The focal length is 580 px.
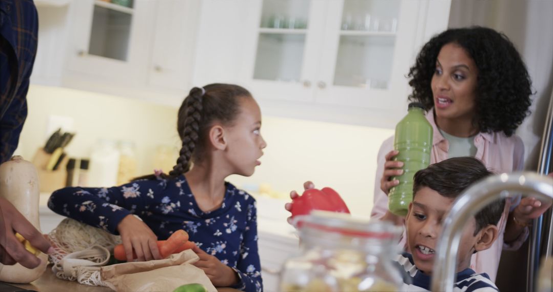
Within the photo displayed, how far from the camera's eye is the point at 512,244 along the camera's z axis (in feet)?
5.76

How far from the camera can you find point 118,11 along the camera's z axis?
106 inches

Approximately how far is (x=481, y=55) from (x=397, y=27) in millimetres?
919

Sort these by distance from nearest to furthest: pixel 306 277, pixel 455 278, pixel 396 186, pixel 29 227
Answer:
pixel 306 277, pixel 29 227, pixel 455 278, pixel 396 186

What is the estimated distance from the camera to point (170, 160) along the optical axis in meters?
3.19

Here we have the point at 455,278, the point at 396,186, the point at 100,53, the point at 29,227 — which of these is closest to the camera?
the point at 29,227

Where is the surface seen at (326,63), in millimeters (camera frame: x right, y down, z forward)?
(229, -383, 2691)

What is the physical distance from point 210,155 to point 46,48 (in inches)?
52.1

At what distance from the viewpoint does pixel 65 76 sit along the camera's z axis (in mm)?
2525

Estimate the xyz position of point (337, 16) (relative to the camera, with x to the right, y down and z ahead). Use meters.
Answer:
(0.28, -0.60, 2.68)

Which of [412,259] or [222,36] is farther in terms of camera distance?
[222,36]

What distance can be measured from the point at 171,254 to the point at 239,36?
6.66ft

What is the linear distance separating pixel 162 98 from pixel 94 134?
42 centimetres

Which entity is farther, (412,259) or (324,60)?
(324,60)

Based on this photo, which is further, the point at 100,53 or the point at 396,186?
the point at 100,53

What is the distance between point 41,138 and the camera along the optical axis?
2793mm

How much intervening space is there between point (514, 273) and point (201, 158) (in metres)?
1.15

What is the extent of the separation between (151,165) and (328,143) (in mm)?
996

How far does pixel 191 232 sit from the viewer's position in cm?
143

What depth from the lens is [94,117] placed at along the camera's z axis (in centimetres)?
300

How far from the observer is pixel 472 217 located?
3.76ft

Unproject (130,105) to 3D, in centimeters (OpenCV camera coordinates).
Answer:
(-79, -22, 316)

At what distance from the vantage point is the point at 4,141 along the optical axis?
1.08 meters
